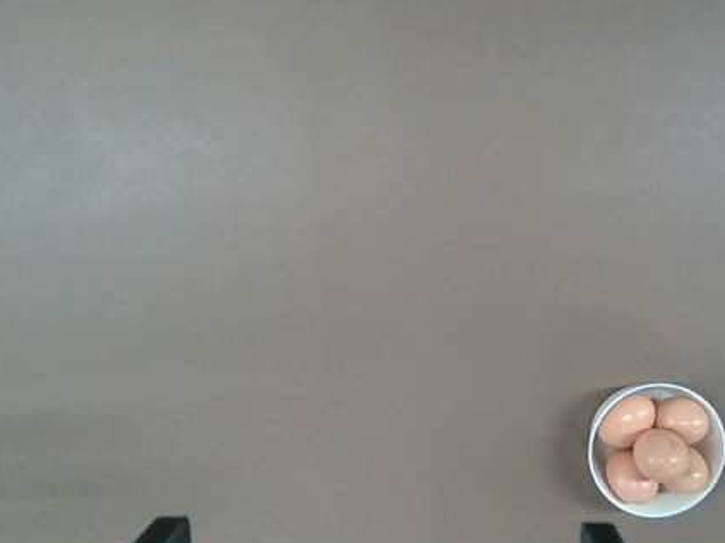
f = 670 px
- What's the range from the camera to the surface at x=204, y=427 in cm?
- 62.9 centimetres
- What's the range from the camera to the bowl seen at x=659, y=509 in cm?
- 54.3 centimetres
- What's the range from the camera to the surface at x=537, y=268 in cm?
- 58.4 centimetres
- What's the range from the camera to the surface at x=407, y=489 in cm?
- 61.1 centimetres
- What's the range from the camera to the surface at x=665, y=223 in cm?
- 56.8 centimetres
